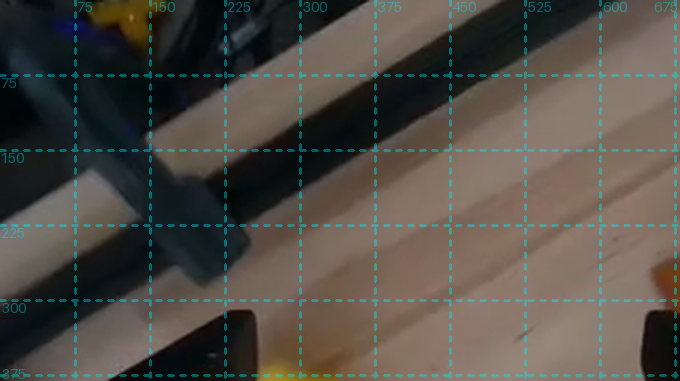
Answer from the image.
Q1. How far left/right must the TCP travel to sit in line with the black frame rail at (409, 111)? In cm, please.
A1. 0.5 cm to the left

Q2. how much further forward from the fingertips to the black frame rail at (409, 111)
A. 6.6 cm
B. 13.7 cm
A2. B

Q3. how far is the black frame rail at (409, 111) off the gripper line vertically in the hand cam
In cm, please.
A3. 1.4 cm up

